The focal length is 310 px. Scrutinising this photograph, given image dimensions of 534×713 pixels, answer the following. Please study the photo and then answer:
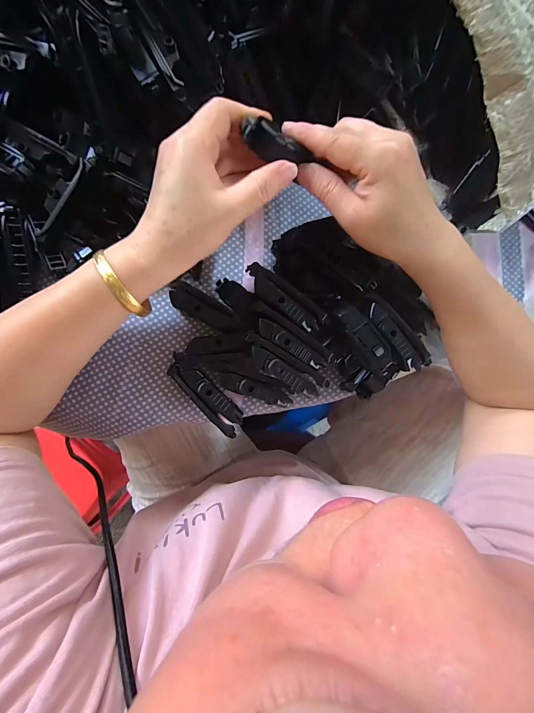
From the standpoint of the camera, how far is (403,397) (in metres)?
0.43

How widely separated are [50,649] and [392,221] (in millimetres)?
318

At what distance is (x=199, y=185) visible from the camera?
0.614 feet

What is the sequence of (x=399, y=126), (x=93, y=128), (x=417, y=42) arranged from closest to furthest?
(x=93, y=128)
(x=417, y=42)
(x=399, y=126)

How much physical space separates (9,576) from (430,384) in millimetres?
424

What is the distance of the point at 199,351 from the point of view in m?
0.27

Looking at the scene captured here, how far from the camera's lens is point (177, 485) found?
40.5cm

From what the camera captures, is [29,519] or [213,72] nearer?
[29,519]

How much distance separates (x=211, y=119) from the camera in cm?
18.4

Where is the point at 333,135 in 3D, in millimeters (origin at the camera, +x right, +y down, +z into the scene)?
(43, -146, 203)

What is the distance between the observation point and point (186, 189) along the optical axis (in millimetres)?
187

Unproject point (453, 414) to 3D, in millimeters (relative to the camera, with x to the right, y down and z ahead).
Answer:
(222, 68, 385)

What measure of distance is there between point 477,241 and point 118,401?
38.2cm

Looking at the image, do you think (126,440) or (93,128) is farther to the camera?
(126,440)

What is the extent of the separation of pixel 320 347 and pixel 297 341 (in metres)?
0.02

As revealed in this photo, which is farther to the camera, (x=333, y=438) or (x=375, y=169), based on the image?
(x=333, y=438)

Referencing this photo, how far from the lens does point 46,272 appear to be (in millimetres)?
262

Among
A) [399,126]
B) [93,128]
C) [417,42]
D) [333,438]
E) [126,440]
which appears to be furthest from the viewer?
[333,438]

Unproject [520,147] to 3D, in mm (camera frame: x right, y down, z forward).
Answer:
(183, -152, 227)

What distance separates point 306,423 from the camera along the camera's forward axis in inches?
30.42

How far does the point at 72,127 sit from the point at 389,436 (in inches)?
18.35

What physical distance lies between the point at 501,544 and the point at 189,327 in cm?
28.5

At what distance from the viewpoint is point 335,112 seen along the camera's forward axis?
0.922 ft
